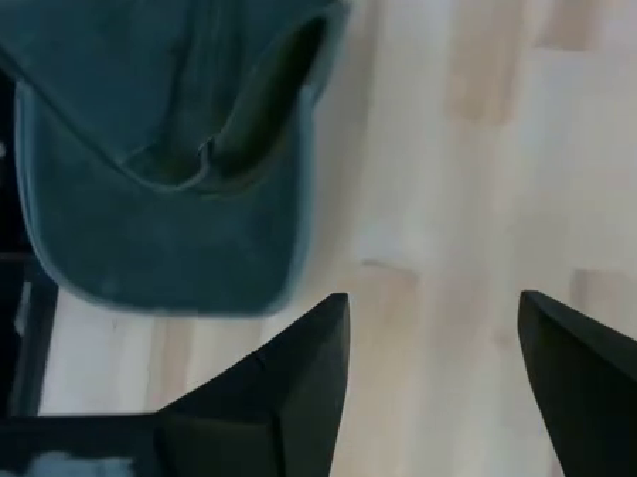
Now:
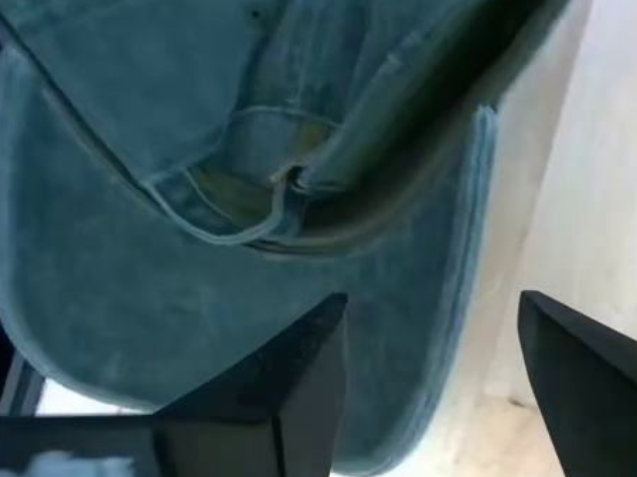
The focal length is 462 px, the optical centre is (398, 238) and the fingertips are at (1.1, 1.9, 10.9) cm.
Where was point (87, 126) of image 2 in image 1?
[74, 130]
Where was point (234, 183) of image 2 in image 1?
[174, 153]
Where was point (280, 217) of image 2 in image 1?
[207, 170]
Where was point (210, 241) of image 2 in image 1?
[163, 192]
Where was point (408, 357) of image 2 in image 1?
[285, 249]
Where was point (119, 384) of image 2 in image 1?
[114, 294]
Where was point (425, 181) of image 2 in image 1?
[286, 134]
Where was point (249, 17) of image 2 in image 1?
[169, 54]
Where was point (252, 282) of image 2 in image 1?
[194, 216]
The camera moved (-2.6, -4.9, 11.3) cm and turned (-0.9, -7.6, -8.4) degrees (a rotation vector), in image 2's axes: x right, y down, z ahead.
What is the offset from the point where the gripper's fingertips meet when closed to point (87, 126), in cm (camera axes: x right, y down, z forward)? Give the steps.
Match in image 1: (74, 130)
Lens distortion: small
With the camera's turn undone = (74, 130) rotated by (0.9, 7.6, 8.4) degrees = (175, 92)
Parallax in x = 175 − 87 = 88 px
Pixels from centre = 175 − 398 = -223 px
Depth = (focal length × move right − pixels from centre × move ahead) ÷ parallax = (462 × (-2.6) − (-223) × 11.3) ÷ 88 = (-1201.2 − (-2519.9)) ÷ 88 = 1318.7 ÷ 88 = 15.0 cm
Right of the camera ≈ -10.3 cm
Down from the camera ≈ -3.7 cm
Offset = (right, down, depth) − fingertips = (-10.3, -3.7, 15.0) − (1.1, 1.9, 10.9) = (-11.4, -5.6, 4.1) cm
Between the fingers? no
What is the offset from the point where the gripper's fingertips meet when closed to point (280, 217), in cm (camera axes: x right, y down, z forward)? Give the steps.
Match in image 1: (207, 170)
Lens distortion: small
With the camera's turn undone = (207, 170) rotated by (0.9, 7.6, 8.4) degrees = (287, 144)
Parallax in y = 144 − 217 = -73 px
Pixels from centre = 144 − 238 = -94 px
Depth = (focal length × move down − pixels from centre × move ahead) ÷ parallax = (462 × (-4.9) − (-94) × 11.3) ÷ (-73) = (-2263.8 − (-1062.2)) ÷ (-73) = -1201.6 ÷ (-73) = 16.5 cm
Right of the camera = (x − centre x) × depth ÷ focal length = (280 − 398) × 16.5 ÷ 462 = -4.2 cm
Down from the camera = (y − centre y) × depth ÷ focal length = (217 − 238) × 16.5 ÷ 462 = -0.8 cm
Offset = (right, down, depth) − fingertips = (-4.2, -0.8, 16.5) − (1.1, 1.9, 10.9) = (-5.3, -2.7, 5.6) cm
Between the fingers? no
